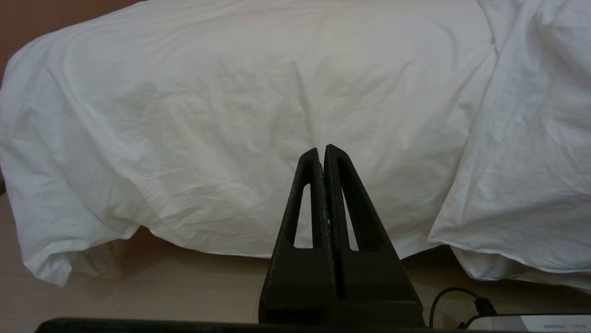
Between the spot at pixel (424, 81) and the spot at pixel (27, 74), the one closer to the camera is the spot at pixel (424, 81).
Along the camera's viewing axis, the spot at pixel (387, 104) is 48.2 cm out.
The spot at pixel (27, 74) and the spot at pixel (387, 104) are 67.4 cm apart.
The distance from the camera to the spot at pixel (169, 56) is 54.4 cm.
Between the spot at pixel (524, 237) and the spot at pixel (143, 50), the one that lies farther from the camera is the spot at pixel (143, 50).
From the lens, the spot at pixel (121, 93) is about 53.8 cm away.
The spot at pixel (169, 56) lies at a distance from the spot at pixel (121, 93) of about 10.9 cm.
